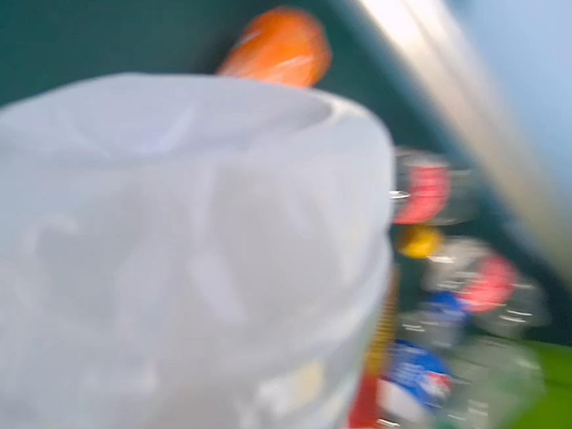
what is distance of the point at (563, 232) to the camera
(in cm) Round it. About 52cm.
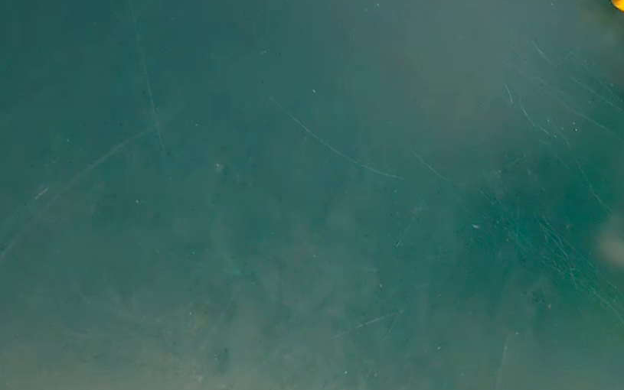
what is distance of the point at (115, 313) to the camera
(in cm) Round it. About 26cm.
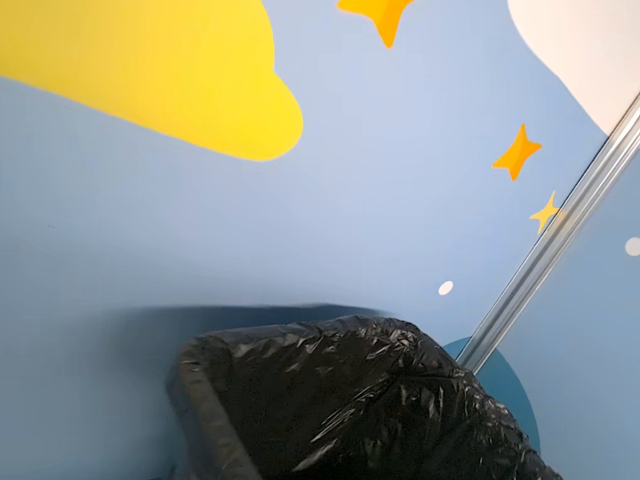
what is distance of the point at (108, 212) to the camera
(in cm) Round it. About 36cm.
